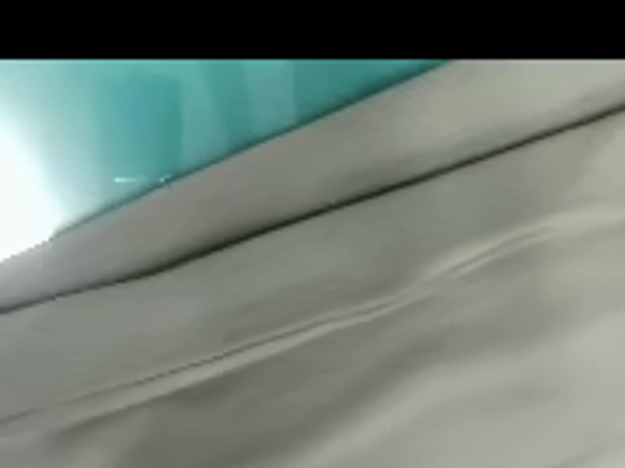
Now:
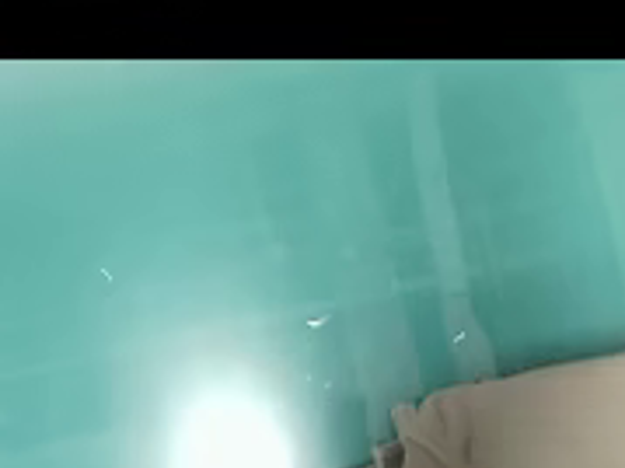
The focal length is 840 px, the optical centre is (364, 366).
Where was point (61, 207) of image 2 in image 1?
out of view
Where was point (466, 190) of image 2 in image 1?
out of view
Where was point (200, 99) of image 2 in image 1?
out of view
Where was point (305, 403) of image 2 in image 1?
out of view
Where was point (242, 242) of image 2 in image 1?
out of view
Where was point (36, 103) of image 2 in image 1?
out of view
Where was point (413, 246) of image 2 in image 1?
out of view
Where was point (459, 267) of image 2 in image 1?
out of view
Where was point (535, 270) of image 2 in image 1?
out of view
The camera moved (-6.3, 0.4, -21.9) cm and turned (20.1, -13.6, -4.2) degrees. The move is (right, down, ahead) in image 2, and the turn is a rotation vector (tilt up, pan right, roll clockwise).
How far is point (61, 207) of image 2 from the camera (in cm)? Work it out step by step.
Match in image 1: out of view, so can't triangulate
Estimated depth ≈ 47.4 cm
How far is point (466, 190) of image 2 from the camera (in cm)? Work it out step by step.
Match in image 1: out of view, so can't triangulate
Estimated depth ≈ 48.0 cm
